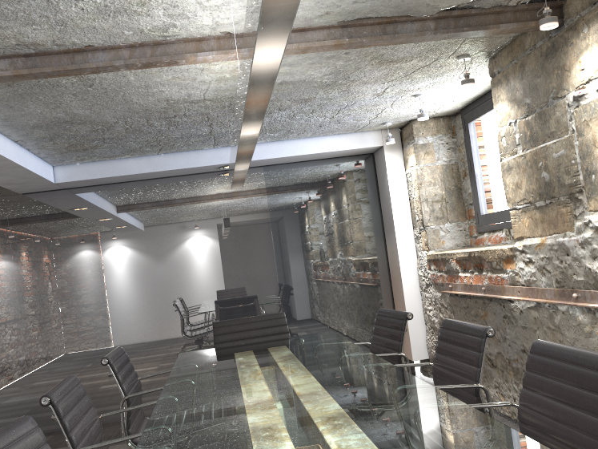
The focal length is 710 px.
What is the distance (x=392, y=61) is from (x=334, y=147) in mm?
2108

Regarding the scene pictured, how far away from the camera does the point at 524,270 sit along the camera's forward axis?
3870mm

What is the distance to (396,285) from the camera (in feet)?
20.1

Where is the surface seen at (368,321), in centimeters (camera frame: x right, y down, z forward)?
(62, 86, 626)

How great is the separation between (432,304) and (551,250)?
2181 mm

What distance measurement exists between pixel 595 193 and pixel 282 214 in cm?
345

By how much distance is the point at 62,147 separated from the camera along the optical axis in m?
4.96

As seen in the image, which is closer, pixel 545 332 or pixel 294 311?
pixel 545 332

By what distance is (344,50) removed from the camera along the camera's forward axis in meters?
3.51

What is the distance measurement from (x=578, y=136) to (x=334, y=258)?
3.29 m

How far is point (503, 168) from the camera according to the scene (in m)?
4.00

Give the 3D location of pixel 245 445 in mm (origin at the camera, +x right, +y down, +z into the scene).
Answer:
(-137, 564, 1806)

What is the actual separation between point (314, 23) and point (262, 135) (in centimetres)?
250

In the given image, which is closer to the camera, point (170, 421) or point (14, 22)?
point (170, 421)

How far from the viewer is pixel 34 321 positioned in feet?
19.6

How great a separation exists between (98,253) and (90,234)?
0.18 m

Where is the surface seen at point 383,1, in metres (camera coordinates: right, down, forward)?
(0.34, -0.90, 2.89)

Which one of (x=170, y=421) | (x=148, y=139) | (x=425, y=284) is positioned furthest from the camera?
(x=425, y=284)

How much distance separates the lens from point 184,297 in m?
6.12

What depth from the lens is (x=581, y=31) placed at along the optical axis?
3.05 meters

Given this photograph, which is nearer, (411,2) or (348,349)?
(411,2)

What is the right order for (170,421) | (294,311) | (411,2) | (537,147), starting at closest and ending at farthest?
(170,421), (411,2), (537,147), (294,311)

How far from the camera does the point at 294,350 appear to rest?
3.55 m
